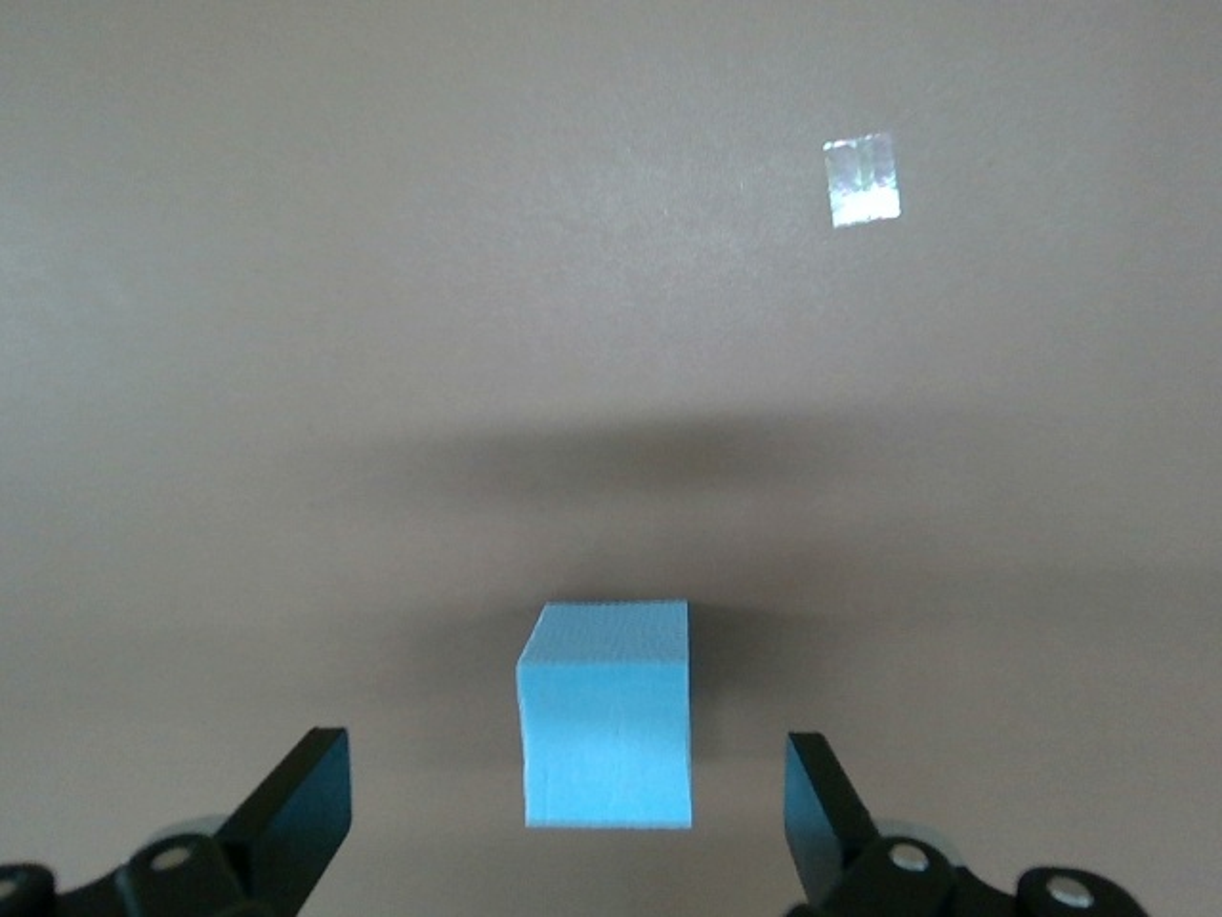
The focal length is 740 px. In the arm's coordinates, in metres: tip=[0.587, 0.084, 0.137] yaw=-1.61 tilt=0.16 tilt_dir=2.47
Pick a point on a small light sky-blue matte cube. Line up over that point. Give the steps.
Small light sky-blue matte cube: pixel (608, 717)
Where the gripper would land: (623, 546)
Offset right in the image: about 0.000 m
Offset up in the image: about -0.040 m
Image right, in the arm's axes = (cos(yaw), sin(yaw)) = (cos(-1.61), sin(-1.61)) = (-0.039, -0.999)
Image up, in the arm's axes = (-sin(yaw), cos(yaw)) = (0.999, -0.039)
Move = offset right * image right + offset up * image up = 0.000 * (-0.039, -0.999) + (-0.040) * (0.999, -0.039) = (-0.040, 0.002) m
Target = tip + move = (0.587, 0.084) + (-0.040, 0.002) = (0.547, 0.086) m
Length of the move = sqrt((-0.040)^2 + 0.002^2) = 0.040 m
Lined up to begin with (within 0.02 m)? 0.040 >= 0.02, so no
